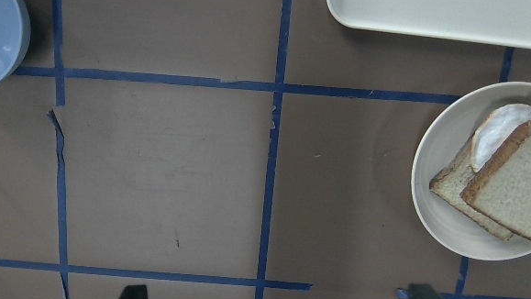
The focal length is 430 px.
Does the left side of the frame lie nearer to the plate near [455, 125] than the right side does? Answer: no
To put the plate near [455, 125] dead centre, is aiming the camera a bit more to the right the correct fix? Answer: yes
